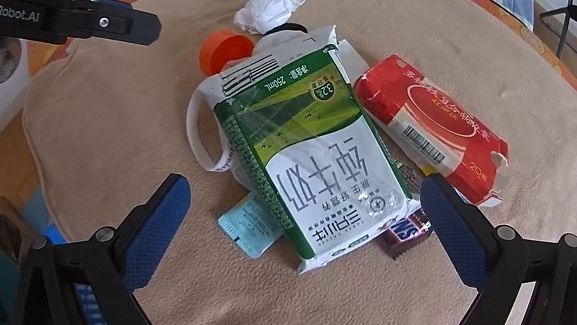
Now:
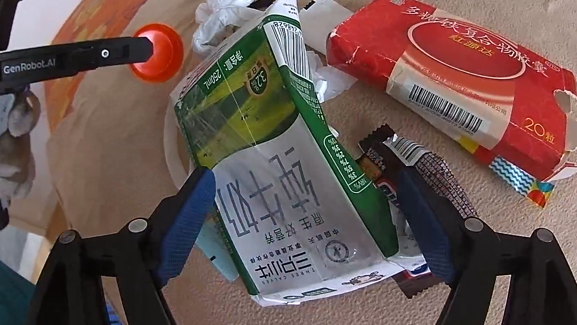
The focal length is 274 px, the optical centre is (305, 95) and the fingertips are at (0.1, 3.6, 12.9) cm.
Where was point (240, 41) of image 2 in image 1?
[304, 58]
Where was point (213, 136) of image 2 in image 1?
[273, 130]
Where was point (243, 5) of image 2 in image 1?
[278, 23]
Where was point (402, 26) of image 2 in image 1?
[404, 84]
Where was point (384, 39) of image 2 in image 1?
[393, 90]
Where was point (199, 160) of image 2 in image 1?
[256, 151]
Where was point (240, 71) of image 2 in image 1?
[305, 81]
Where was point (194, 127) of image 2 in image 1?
[250, 122]
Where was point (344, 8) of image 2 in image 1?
[358, 54]
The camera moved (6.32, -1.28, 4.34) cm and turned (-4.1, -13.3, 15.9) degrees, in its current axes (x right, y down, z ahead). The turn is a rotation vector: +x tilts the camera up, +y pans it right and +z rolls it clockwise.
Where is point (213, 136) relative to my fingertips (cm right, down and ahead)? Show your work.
Match in image 1: (273, 130)
Lens distortion: small
Corrected for the turn = (273, 130) rotated by (4.1, 13.3, -15.9) degrees = (344, 109)
Shift in x = 344 - 213 = 131 px
Pixels from centre = 344 - 305 = 39 px
Depth = (focal length · move right - pixels from centre · move ahead) / shift = (274 · 6.32 - 39 · 4.34) / 131 = (1731.68 - 169.26) / 131 = 1562.42 / 131 = 11.9 cm
Right of the camera ≈ -4.2 cm
Down from the camera ≈ 1.8 cm
Offset = (right, down, depth) - fingertips = (-4.2, 1.8, 11.9) - (0.1, 3.6, 12.9) = (-4.3, -1.8, -1.0) cm
If I closed now, would that point be between the fingertips? no
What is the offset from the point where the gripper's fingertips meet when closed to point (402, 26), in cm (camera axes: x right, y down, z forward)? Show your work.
Match in image 1: (404, 84)
Lens distortion: small
Corrected for the turn = (404, 84) rotated by (4.1, 13.3, -15.9) degrees = (474, 22)
Shift in x = 474 - 402 = 72 px
Pixels from centre = 474 - 305 = 169 px
Depth = (focal length · move right - pixels from centre · move ahead) / shift = (274 · 6.32 - 169 · 4.34) / 72 = (1731.68 - 733.46) / 72 = 998.22 / 72 = 13.9 cm
Right of the camera ≈ 5.2 cm
Down from the camera ≈ -3.7 cm
Offset = (right, down, depth) - fingertips = (5.2, -3.7, 13.9) - (0.1, 3.6, 12.9) = (5.1, -7.3, 1.0) cm
If I closed now, would that point be between the fingertips? no
